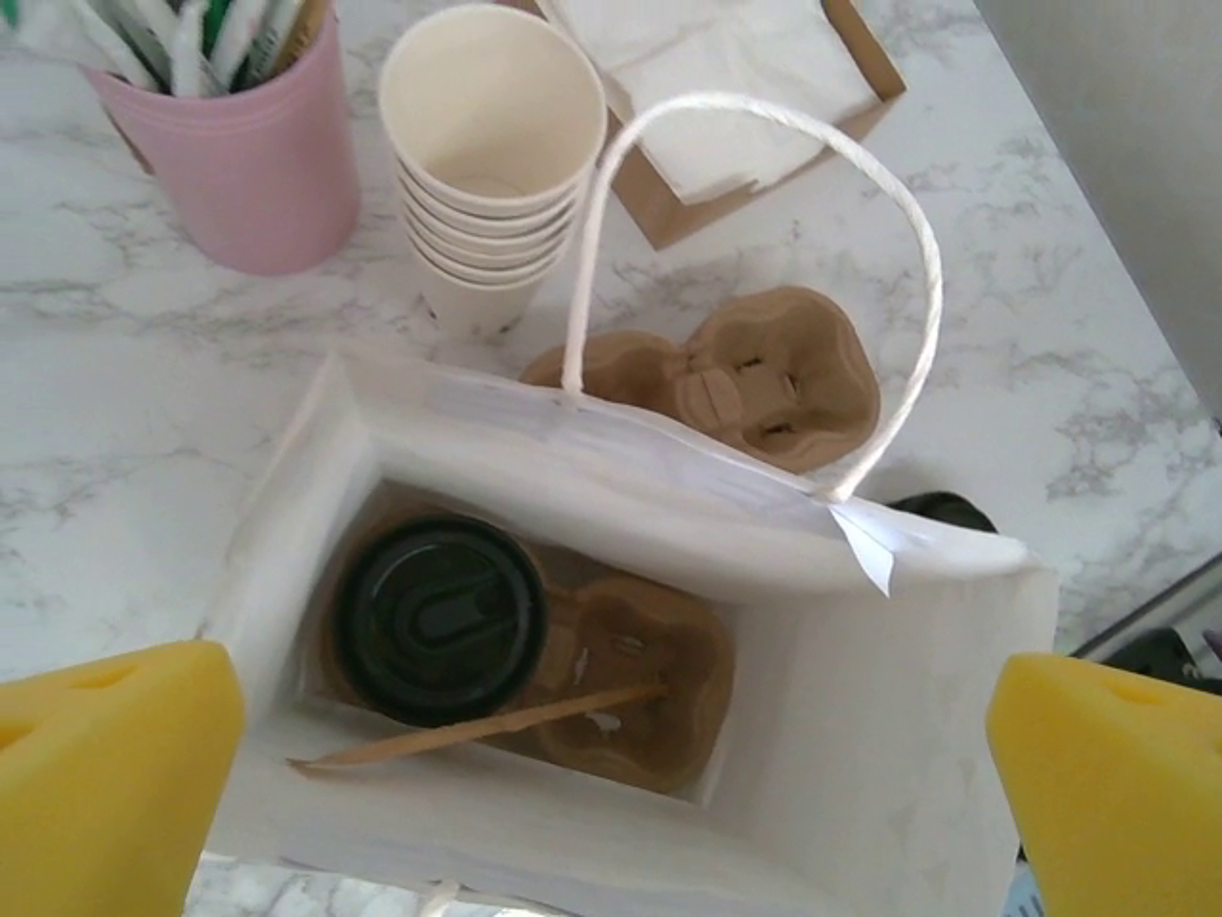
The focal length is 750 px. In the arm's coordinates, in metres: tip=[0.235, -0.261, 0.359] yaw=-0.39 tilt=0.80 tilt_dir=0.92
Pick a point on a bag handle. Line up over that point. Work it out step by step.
Bag handle: at (783, 115)
Where the gripper would land: (480, 660)
Offset right in the picture ≈ 0.054 m
Offset up in the picture ≈ 0.135 m
Picture right, in the arm's axes = (cos(yaw), sin(yaw)) = (cos(-0.39), sin(-0.39)) = (0.925, -0.380)
Picture up, in the arm's axes = (-sin(yaw), cos(yaw)) = (0.380, 0.925)
Move = offset right × picture right + offset up × picture up = 0.054 × (0.925, -0.380) + 0.135 × (0.380, 0.925) = (0.101, 0.104) m
Target = tip + move = (0.235, -0.261) + (0.101, 0.104) = (0.336, -0.157) m
Distance to move = √(0.101² + 0.104²) = 0.145 m
Already lined up (within 0.02 m)? 0.145 ≥ 0.02, so no
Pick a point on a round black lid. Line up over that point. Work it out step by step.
Round black lid: at (440, 621)
Where the gripper would land: (480, 660)
Offset right in the picture ≈ -0.017 m
Offset up in the picture ≈ 0.016 m
Picture right, in the arm's axes = (cos(yaw), sin(yaw)) = (cos(-0.39), sin(-0.39)) = (0.925, -0.380)
Picture up, in the arm's axes = (-sin(yaw), cos(yaw)) = (0.380, 0.925)
Move = offset right × picture right + offset up × picture up = -0.017 × (0.925, -0.380) + 0.016 × (0.380, 0.925) = (-0.010, 0.021) m
Target = tip + move = (0.235, -0.261) + (-0.010, 0.021) = (0.225, -0.240) m
Distance to move = √((-0.010)² + 0.021²) = 0.023 m
Already lined up (within 0.02 m)? 0.023 ≥ 0.02, so no
